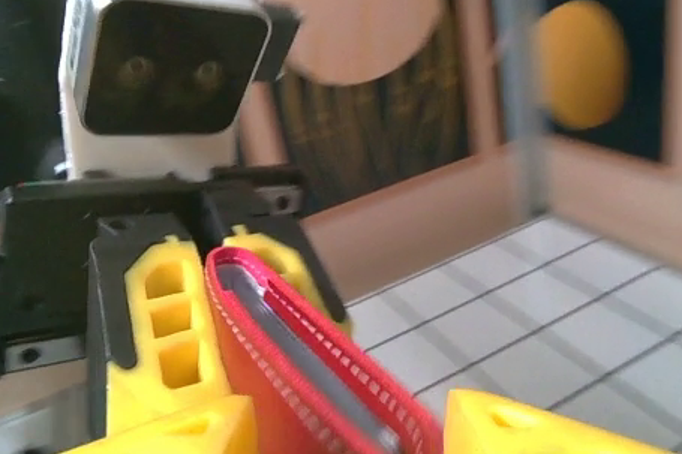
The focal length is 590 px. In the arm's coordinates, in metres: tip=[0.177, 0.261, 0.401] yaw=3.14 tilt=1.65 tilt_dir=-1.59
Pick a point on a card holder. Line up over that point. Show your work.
Card holder: at (351, 447)
Going straight down, the gripper lands at: (355, 452)
Error right in the image: about 0.000 m
Error up in the image: about 0.000 m
Image right, in the arm's axes = (cos(yaw), sin(yaw)) = (cos(3.14), sin(3.14)) = (-1.000, 0.002)
Image up, in the arm's axes = (-sin(yaw), cos(yaw)) = (-0.002, -1.000)
Move = error right * image right + error up * image up = 0.000 * (-1.000, 0.002) + 0.000 * (-0.002, -1.000) = (0.000, 0.000) m
New position = tip + move = (0.177, 0.261) + (0.000, 0.000) = (0.177, 0.261) m
Distance to move = sqrt(0.000^2 + 0.000^2) = 0.000 m
Already lined up (within 0.02 m)? 0.000 < 0.02, so yes
